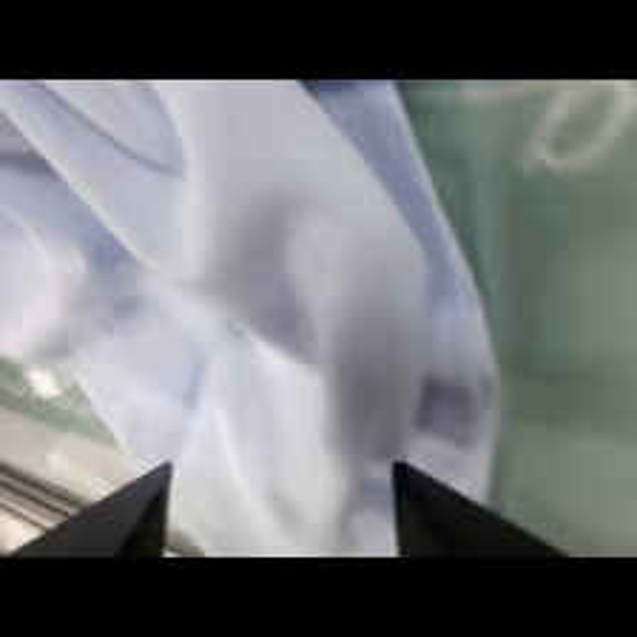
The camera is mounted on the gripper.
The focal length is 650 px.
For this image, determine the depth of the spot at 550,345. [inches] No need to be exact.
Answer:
6 in.
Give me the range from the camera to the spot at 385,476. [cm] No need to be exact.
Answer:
22 cm.
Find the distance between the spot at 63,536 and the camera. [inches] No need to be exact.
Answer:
6 in.
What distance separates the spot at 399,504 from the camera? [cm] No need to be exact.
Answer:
19 cm.
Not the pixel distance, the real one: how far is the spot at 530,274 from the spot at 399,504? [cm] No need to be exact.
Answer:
8 cm.
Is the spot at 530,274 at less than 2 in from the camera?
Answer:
Nope.
